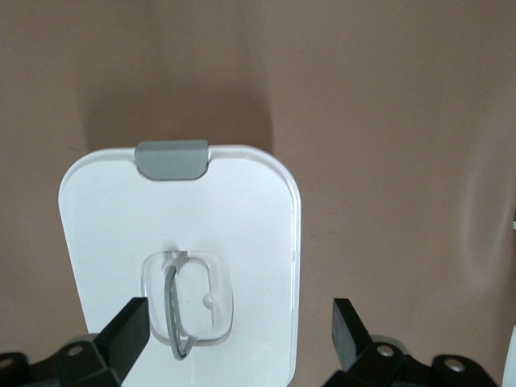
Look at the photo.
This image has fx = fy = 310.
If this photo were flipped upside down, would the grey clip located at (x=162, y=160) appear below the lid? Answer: yes
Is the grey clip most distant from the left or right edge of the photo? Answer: right
